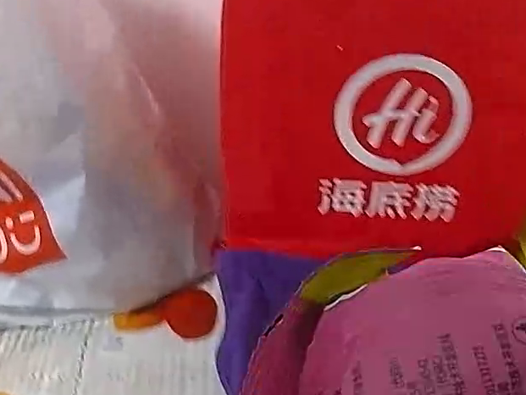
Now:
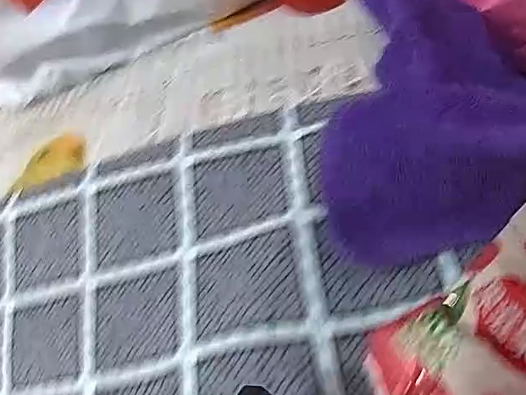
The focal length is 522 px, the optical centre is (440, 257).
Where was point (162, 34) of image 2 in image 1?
[75, 314]
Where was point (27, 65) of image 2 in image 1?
out of view
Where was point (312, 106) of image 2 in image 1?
out of view
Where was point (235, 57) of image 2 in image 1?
[128, 372]
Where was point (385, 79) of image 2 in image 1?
out of view
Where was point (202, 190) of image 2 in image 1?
out of view
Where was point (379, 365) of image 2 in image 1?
out of view
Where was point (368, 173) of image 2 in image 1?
out of view
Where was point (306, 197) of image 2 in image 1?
out of view
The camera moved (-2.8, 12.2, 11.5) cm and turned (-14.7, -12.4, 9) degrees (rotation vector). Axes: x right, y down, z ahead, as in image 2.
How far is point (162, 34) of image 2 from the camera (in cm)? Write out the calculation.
In image 1: (75, 314)
Lens distortion: too large to triangulate
Depth ≈ 25.1 cm
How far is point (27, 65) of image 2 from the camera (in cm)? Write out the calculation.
In image 1: out of view, so can't triangulate
Depth ≈ 22.2 cm
